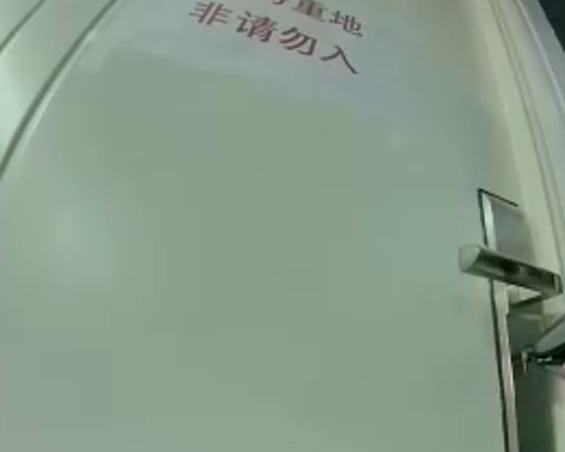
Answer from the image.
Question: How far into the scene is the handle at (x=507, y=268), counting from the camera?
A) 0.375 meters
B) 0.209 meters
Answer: B)

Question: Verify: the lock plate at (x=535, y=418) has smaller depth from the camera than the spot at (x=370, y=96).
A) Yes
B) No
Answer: A)

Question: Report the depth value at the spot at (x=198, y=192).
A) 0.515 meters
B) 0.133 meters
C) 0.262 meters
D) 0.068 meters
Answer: C)

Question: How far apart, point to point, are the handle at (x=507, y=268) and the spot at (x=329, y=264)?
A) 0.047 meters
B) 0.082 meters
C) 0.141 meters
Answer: C)

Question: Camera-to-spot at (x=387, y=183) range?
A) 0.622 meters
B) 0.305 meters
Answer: B)

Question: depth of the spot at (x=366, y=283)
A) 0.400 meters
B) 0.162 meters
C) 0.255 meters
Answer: C)

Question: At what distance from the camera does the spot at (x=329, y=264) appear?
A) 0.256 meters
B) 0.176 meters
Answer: A)

